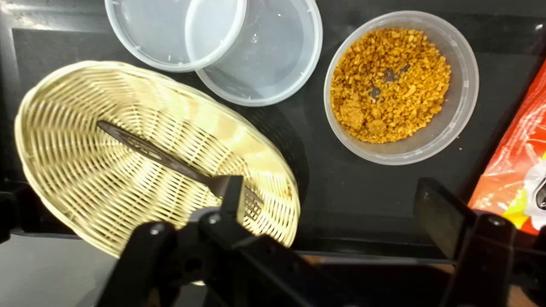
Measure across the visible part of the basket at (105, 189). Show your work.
True span ~ 20.6 cm
Edges: (22, 163), (276, 148)
Apparent span = sqrt((276 - 22)**2 + (163 - 148)**2) = 254 px
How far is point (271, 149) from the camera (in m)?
0.248
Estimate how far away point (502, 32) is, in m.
0.271
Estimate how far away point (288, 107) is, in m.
0.295
